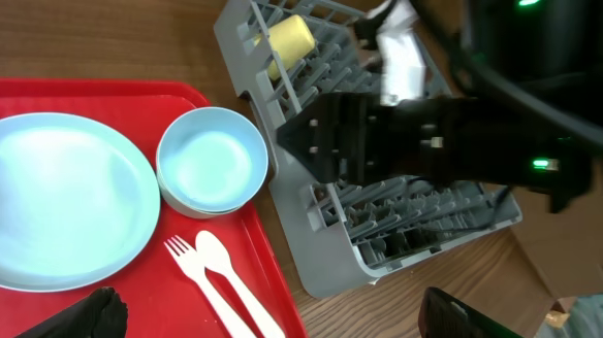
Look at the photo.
[request] Work out how far left or right the fork is from the claw.
[reply] From here, 96 mm to the left.
[request] Work out how far left or right the bowl located at column 212, row 156 is from the claw.
[reply] From here, 79 mm to the left.
[request] Work out how far left or right the plate located at column 51, row 192 is from the claw.
[reply] From here, 220 mm to the left.
[request] How much does the wrist need to advance for the fingertips to be even with the plate located at column 51, row 192?
[reply] 222 mm in the pointing direction.
[request] How far ahead, along the approach direction, is the fork from the gripper fingers?
[reply] Close to 223 mm.
[request] find the forward offset of the bowl located at column 212, row 156 from the fingertips along the gripper's pointing direction
[reply] 338 mm from the fingertips.
